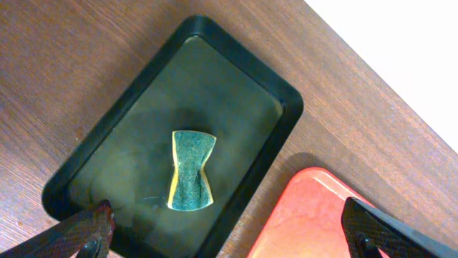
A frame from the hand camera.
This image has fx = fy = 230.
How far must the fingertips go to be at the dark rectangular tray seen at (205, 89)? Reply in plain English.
Distance from the fingertips to the dark rectangular tray: 24.0 centimetres.
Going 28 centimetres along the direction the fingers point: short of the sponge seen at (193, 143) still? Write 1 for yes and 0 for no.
0
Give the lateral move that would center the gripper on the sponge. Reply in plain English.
To be in line with the sponge, the fingertips should slide 4.2 centimetres to the left.
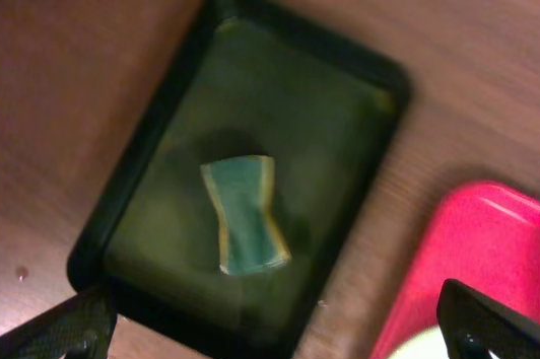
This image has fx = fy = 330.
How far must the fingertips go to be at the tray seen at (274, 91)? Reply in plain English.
Distance from the fingertips to the tray seen at (274, 91): 23.4 centimetres.
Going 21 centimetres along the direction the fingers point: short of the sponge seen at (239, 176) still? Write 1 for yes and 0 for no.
0
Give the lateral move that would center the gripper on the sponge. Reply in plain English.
To be in line with the sponge, the fingertips should slide 3.1 centimetres to the left.
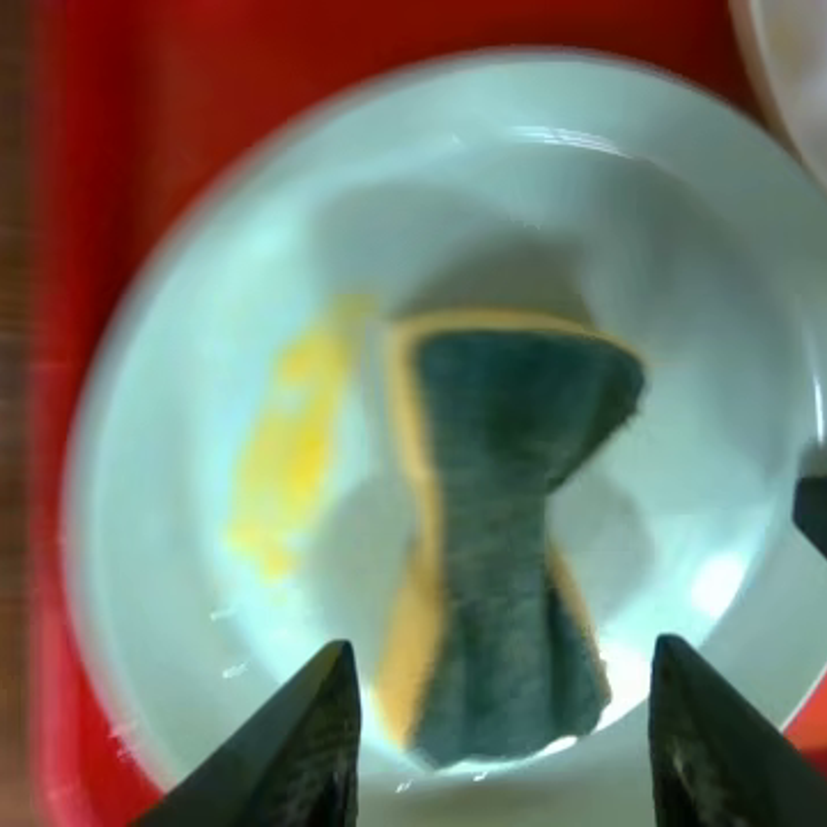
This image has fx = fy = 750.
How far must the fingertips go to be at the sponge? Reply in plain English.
Distance from the fingertips to the sponge: 6.0 centimetres.
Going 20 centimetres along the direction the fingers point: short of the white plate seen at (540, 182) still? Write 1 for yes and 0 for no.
0
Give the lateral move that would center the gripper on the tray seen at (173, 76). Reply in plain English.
To be in line with the tray, the fingertips should slide 6.2 centimetres to the left.
